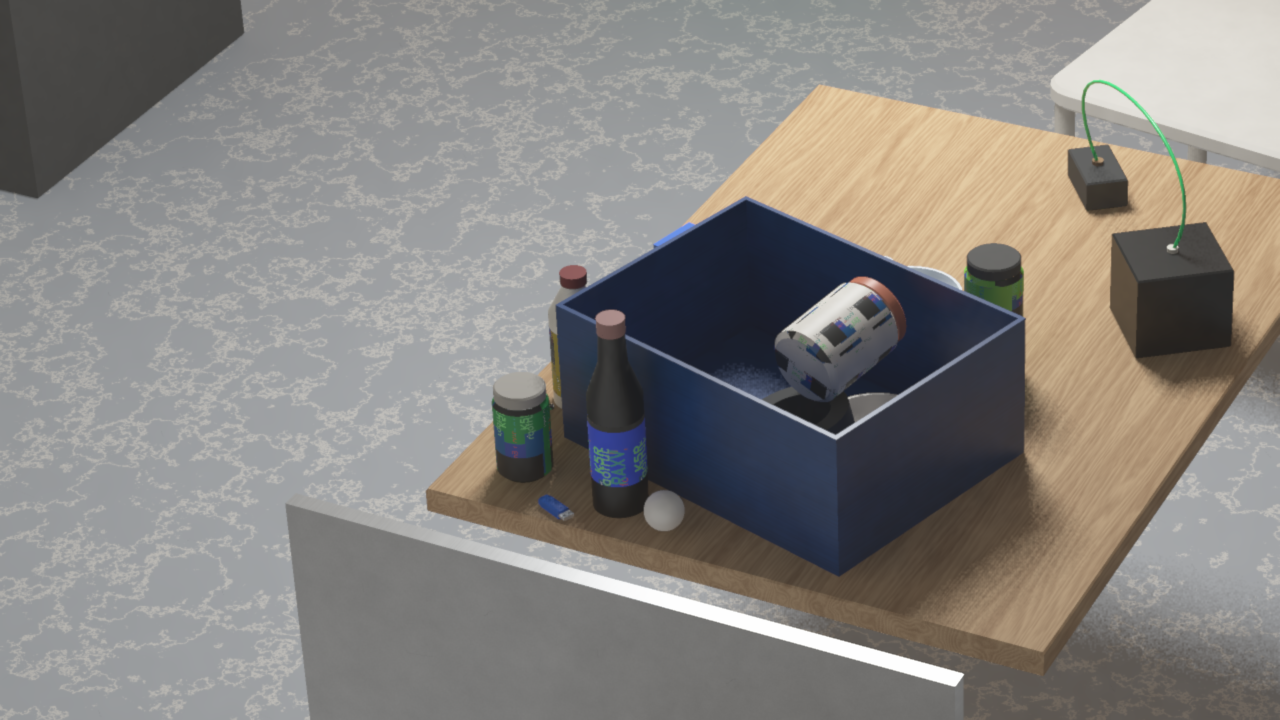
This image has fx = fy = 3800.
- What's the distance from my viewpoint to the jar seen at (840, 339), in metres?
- 3.97m.
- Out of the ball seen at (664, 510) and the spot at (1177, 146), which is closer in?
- The ball seen at (664, 510).
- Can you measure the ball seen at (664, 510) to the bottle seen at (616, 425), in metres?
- 0.10m.
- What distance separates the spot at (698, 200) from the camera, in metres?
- 5.84m.
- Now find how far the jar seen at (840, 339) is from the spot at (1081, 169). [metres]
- 0.65m.
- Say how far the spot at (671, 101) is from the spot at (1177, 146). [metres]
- 0.81m.
